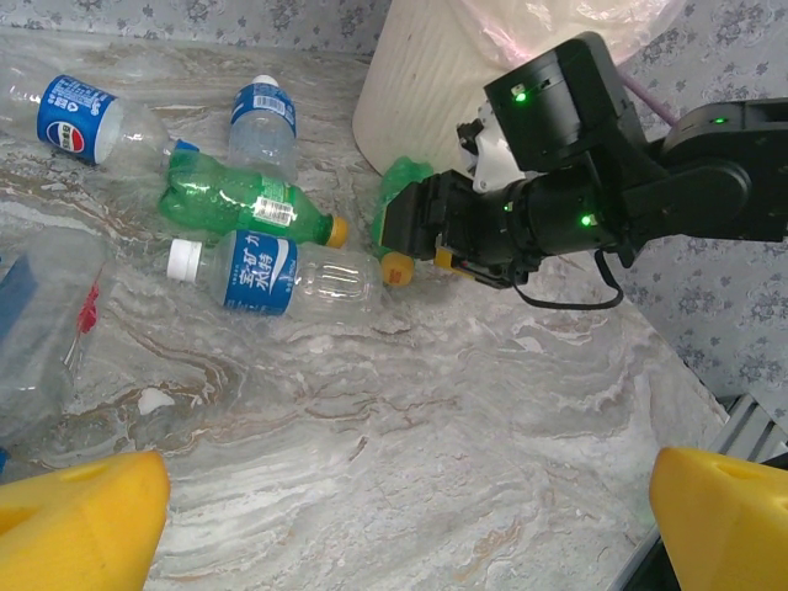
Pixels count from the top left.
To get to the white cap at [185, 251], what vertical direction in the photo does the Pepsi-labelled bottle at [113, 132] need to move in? down
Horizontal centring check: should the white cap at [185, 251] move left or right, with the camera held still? right
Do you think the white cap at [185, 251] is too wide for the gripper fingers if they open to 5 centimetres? nope
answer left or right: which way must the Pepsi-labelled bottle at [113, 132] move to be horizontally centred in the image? right
